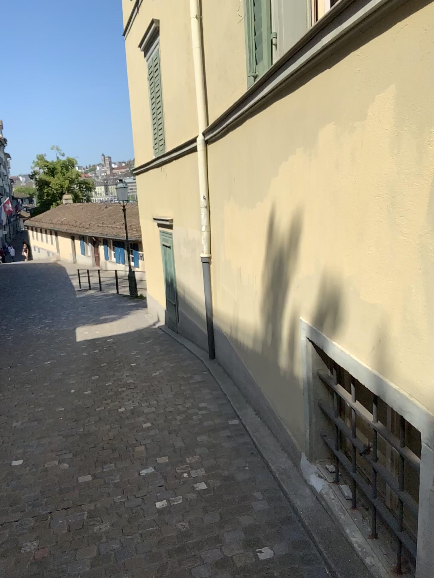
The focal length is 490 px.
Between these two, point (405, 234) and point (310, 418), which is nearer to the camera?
point (405, 234)

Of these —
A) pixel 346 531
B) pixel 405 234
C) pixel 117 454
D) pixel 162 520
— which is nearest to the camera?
pixel 405 234

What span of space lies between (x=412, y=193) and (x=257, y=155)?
2.13m

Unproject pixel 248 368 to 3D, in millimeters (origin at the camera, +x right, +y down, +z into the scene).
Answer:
(282, 705, 4318)

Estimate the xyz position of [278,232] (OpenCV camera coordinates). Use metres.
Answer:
(0.39, -0.36, 3.11)

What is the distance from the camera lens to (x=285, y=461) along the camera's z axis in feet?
10.2

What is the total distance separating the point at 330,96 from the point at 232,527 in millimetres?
2166

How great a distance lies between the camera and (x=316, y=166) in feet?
7.80

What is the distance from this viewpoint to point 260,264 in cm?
360

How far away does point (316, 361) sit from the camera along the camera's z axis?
8.74 feet

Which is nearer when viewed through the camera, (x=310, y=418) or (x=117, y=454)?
(x=310, y=418)

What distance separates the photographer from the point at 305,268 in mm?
2624

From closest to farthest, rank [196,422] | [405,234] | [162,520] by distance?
1. [405,234]
2. [162,520]
3. [196,422]

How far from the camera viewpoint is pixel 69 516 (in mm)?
2854

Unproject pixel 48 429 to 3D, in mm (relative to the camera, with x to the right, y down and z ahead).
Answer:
(-1513, 1269, 4394)

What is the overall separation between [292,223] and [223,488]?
1.64 meters

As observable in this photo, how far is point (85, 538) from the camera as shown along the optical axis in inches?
102

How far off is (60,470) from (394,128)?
314 cm

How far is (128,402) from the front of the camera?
491 centimetres

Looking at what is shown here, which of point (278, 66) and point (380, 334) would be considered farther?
point (278, 66)

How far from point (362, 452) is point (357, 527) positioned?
33 centimetres

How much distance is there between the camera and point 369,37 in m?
1.81

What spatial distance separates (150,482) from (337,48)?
2687 mm
